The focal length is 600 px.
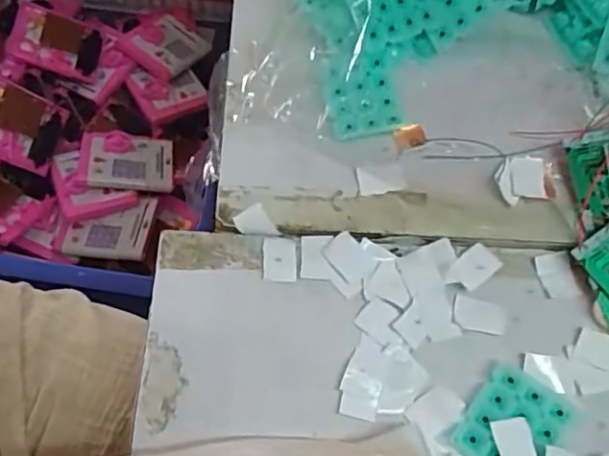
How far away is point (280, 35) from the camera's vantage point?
387 mm

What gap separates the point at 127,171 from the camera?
3.340 feet

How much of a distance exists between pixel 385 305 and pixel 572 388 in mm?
113

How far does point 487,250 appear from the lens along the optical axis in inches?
14.96

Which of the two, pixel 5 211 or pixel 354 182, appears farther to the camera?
pixel 5 211

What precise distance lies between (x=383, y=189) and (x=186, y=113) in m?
0.82

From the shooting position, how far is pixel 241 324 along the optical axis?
35.6 centimetres

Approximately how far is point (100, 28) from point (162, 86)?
0.19 m

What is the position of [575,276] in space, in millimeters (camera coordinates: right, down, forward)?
(163, 31, 381)

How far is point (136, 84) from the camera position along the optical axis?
1.17 m

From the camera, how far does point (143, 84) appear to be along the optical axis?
116.8cm

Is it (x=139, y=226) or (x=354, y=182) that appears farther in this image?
(x=139, y=226)

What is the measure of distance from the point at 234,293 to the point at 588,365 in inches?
8.24

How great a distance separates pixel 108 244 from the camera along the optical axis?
100.1 cm

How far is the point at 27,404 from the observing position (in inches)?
15.02

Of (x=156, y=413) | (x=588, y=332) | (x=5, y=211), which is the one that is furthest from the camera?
(x=5, y=211)

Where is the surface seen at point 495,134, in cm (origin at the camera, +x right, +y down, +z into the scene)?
(12.4, -6.0, 41.6)

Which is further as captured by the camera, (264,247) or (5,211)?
(5,211)

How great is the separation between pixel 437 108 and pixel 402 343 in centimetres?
16.1

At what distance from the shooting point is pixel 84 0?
1311 mm

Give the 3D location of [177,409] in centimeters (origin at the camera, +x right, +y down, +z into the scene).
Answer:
(-7.2, 10.3, 32.9)

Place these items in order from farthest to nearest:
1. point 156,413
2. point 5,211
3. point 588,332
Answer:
point 5,211 → point 588,332 → point 156,413

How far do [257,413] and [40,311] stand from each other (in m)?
0.19
